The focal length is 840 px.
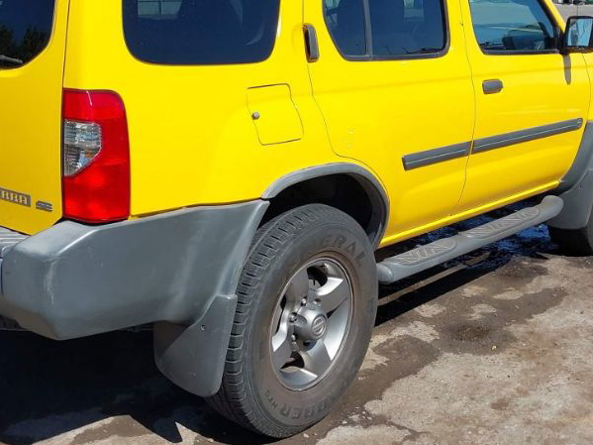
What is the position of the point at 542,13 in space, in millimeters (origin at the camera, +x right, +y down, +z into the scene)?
(1379, -1183, 4859)

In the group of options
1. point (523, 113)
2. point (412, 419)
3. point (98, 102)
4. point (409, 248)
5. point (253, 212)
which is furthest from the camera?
point (409, 248)

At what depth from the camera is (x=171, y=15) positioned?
9.16 ft

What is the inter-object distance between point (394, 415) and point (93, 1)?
7.09 ft

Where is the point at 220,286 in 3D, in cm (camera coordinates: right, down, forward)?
(-27, 23, 298)

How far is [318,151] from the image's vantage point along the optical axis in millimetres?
3217

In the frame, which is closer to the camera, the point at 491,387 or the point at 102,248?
the point at 102,248

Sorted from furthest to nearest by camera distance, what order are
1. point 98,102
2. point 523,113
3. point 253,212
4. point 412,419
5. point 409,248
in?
point 409,248
point 523,113
point 412,419
point 253,212
point 98,102

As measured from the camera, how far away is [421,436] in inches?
139

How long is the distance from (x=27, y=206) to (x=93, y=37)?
0.61 m

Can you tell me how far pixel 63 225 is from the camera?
262 cm

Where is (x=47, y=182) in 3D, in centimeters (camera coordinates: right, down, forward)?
(-80, -13, 264)

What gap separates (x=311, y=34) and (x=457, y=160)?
4.10 feet

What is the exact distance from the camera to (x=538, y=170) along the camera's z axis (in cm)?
493

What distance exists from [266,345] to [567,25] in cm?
278

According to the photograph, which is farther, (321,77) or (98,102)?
(321,77)

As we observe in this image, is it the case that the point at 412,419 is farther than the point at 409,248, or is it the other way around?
the point at 409,248

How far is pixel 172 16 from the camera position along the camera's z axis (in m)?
2.80

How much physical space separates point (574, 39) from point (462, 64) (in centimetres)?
112

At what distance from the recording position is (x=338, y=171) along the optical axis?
3324mm

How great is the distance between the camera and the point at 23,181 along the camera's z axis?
2.70m

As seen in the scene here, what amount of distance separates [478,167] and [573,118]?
3.52 feet

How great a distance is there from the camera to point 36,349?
415 centimetres
